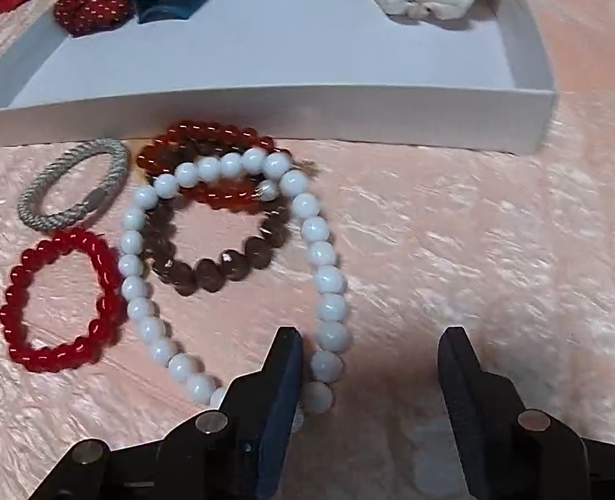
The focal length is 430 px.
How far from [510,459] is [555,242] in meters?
0.096

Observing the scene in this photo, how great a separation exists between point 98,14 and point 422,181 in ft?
0.886

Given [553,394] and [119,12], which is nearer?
[553,394]

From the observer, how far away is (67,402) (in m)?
0.128

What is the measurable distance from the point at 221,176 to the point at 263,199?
19 mm

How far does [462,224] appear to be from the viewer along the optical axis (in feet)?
0.475

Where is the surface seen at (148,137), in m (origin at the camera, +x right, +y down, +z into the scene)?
(-0.077, -0.052, 0.188)

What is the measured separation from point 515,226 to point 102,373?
156 mm

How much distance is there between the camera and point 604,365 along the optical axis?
0.357ft

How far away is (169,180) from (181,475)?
114mm

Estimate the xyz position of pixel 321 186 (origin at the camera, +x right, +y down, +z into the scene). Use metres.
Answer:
(0.005, -0.024, 0.162)

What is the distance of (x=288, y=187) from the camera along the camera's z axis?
0.156m

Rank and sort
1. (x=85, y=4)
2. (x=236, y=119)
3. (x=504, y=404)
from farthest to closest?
1. (x=85, y=4)
2. (x=236, y=119)
3. (x=504, y=404)

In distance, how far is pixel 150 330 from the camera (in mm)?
137

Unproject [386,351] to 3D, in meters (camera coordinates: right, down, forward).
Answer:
(0.023, 0.031, 0.125)

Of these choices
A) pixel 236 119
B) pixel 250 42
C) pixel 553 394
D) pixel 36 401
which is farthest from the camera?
pixel 250 42

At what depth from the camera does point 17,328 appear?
14.4 centimetres

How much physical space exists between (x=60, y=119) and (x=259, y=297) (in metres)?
0.144

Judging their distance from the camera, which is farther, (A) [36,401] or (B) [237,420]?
(A) [36,401]

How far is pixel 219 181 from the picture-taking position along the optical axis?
0.160 metres

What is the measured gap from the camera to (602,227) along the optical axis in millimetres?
134

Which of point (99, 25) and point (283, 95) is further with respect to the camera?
point (99, 25)

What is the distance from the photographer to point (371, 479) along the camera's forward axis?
10.6 centimetres
